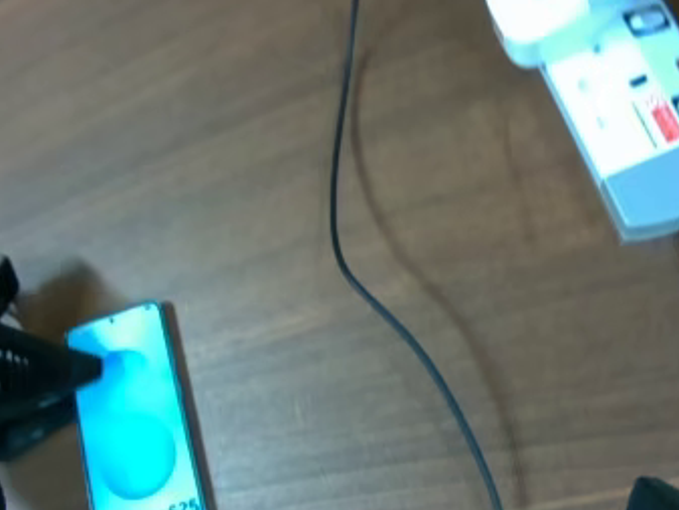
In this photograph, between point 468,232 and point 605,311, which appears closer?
point 605,311

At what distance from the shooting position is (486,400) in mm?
339

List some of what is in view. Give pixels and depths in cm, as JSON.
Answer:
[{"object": "charger", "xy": [337, 148], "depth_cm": 41.0}, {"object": "red-marked switch", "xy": [665, 121], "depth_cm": 31.7}]

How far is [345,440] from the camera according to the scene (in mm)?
360

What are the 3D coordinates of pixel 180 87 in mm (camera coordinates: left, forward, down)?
(115, 471, -121)

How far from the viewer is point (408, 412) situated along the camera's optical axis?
351 millimetres

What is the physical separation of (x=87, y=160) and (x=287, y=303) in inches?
8.27

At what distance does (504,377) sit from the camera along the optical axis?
1.110 feet

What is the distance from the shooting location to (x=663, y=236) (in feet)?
1.076

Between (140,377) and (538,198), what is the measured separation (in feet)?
0.863

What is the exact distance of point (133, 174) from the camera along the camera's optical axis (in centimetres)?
46.7

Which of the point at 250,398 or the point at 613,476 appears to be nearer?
the point at 613,476

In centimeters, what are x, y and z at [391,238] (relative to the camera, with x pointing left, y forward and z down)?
(-3.0, 38.0, -0.9)

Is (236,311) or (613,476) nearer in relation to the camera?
(613,476)

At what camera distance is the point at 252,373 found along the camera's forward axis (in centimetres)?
39.1

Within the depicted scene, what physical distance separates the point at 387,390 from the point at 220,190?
0.175 metres

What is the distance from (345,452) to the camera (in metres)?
0.358

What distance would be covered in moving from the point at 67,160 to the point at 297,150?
0.646 feet
